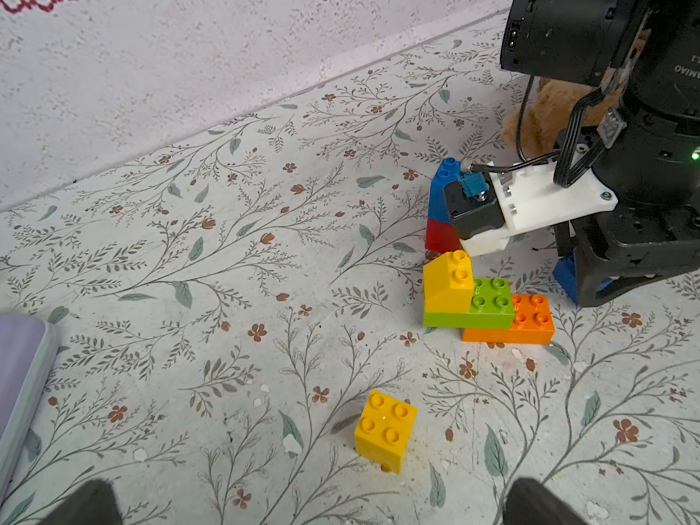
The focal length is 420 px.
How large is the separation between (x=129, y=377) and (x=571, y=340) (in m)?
0.356

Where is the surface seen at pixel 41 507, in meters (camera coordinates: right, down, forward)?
(-0.221, 0.165, 0.283)

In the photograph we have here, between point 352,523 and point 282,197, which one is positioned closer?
point 352,523

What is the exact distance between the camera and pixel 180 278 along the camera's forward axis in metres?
0.399

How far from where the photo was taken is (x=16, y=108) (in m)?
0.453

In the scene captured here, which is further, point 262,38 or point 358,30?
point 358,30

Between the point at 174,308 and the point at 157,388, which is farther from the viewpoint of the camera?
the point at 174,308

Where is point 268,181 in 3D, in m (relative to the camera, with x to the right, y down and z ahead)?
(-0.096, -0.088, 0.476)

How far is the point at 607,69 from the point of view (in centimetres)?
22.1

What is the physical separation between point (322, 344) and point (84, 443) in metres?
0.196

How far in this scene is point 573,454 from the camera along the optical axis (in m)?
0.283

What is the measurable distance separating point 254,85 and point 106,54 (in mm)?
184

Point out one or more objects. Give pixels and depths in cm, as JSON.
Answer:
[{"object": "loose yellow brick", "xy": [385, 427], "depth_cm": 26.2}]

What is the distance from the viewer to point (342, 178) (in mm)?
469

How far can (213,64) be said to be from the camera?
53.7 centimetres

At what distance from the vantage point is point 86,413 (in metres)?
0.322

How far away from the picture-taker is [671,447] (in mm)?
282

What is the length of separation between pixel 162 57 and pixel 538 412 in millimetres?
533
